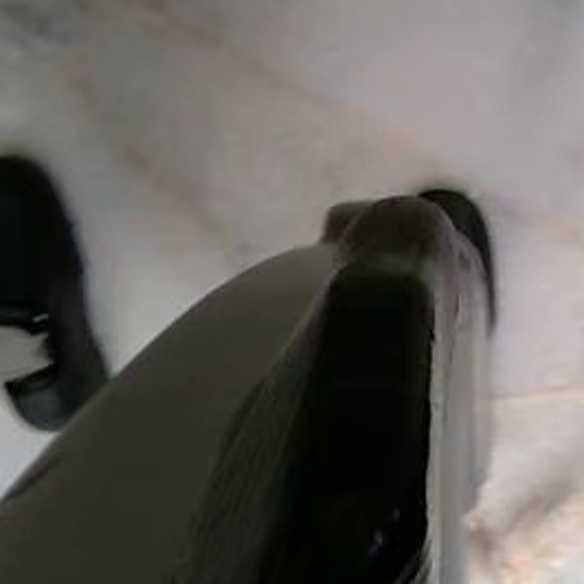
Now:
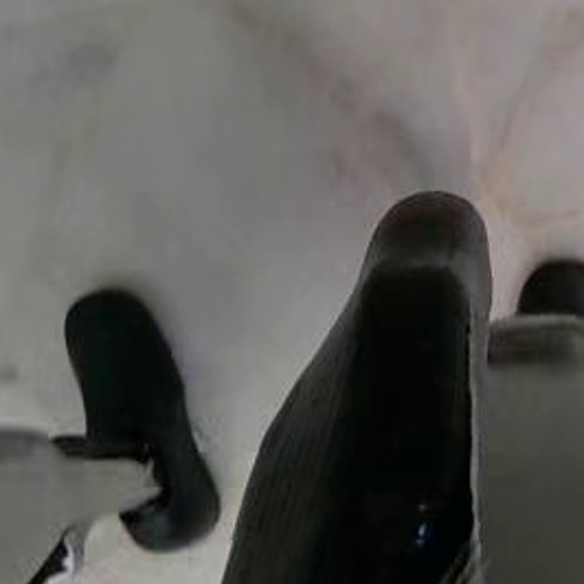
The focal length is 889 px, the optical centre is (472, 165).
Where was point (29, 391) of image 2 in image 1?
out of view
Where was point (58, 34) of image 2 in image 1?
out of view
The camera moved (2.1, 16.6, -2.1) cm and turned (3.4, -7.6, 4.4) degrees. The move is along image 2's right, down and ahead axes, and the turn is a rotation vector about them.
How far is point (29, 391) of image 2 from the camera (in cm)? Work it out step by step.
Same point in image 1: out of view, so can't triangulate
Depth by eye ≈ 68.4 cm
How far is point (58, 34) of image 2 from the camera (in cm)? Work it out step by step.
Same point in image 1: out of view, so can't triangulate
Depth by eye ≈ 70.3 cm
